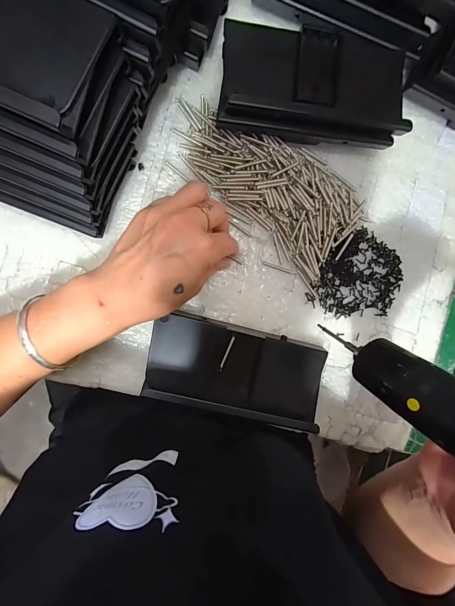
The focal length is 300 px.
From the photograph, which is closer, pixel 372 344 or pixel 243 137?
pixel 372 344

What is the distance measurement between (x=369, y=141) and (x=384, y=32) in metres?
0.10

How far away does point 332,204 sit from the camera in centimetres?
29.7

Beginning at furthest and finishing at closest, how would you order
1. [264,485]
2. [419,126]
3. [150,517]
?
[419,126]
[264,485]
[150,517]

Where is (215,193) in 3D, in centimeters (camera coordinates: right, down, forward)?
(-1.2, -10.6, 29.2)

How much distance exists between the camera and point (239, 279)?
29.9cm

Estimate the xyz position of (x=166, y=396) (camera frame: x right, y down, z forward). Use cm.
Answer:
(-5.5, 8.5, 27.3)

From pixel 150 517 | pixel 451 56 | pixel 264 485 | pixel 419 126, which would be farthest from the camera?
pixel 419 126

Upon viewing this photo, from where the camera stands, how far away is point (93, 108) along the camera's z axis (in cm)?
18.7

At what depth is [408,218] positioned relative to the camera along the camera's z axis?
319mm

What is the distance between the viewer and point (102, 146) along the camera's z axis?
20.4 cm

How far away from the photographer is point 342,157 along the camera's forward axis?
0.31 meters

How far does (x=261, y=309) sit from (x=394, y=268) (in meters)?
0.15

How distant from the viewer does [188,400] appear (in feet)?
0.91

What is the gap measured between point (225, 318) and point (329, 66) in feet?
0.81

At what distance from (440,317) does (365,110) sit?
225 mm

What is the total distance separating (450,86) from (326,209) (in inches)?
6.18

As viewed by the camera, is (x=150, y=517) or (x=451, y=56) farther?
(x=451, y=56)

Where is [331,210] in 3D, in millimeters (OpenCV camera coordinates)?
(102, -91, 296)

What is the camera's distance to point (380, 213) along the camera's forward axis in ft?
1.04

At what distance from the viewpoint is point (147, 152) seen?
0.29 meters

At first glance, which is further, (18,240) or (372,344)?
(18,240)

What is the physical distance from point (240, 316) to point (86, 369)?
0.15m
